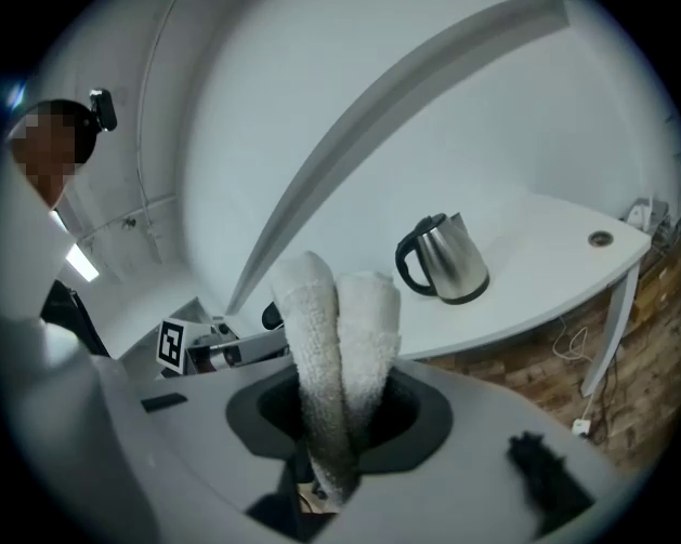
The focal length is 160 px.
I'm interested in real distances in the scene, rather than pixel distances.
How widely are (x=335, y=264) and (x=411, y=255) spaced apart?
1.629 ft

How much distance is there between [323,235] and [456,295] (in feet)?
2.707

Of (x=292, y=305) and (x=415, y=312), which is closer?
(x=292, y=305)

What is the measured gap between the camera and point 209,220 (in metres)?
1.339

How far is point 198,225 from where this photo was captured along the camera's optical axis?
1534 mm

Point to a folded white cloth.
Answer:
(341, 318)

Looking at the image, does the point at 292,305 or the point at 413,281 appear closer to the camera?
the point at 292,305

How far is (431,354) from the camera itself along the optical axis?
327 mm

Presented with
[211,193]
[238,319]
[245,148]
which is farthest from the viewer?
[238,319]

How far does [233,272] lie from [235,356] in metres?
1.759

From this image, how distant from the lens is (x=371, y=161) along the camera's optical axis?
2.150 feet

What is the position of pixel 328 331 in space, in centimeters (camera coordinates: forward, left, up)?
(7.6, 0.6, -2.9)

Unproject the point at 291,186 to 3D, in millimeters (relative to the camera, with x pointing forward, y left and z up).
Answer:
(776, 256, 447)

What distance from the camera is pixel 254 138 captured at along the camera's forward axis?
2.287ft

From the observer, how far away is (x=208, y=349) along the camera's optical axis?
0.506 ft

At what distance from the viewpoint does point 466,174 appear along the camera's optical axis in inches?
20.09

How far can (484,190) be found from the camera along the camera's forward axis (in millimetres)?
506

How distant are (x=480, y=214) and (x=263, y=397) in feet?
2.874
